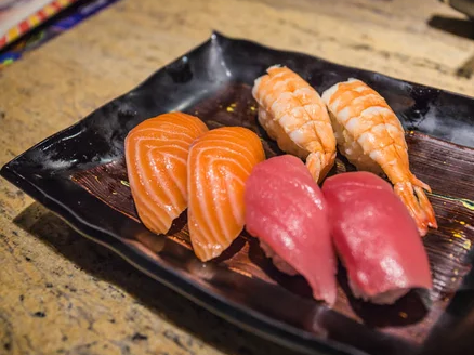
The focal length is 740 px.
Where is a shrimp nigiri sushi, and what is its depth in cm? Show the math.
Pixel: (377, 144)
Edge pixels: (337, 83), (434, 227)
Size in pixels = sqrt((434 - 337)^2 + (227 - 83)^2) = 174 px
True size ≈ 8.8 cm
Depth = focal length * true size / size in pixels = 740 * 8.8 / 174 = 37.4 cm
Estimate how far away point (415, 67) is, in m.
0.491
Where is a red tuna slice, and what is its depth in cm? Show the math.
Pixel: (292, 222)
Edge pixels: (264, 161), (329, 304)
Size in pixels = sqrt((329 - 264)^2 + (304 - 161)^2) = 157 px
True size ≈ 6.9 cm
Depth = focal length * true size / size in pixels = 740 * 6.9 / 157 = 32.5 cm
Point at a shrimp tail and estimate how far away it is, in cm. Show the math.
Pixel: (417, 204)
Edge pixels: (407, 182), (428, 229)
Size in pixels = sqrt((428 - 407)^2 + (229 - 182)^2) = 51 px
True size ≈ 2.5 cm
Depth = focal length * true size / size in pixels = 740 * 2.5 / 51 = 36.3 cm
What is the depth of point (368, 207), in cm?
32.3
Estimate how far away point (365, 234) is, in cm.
31.6
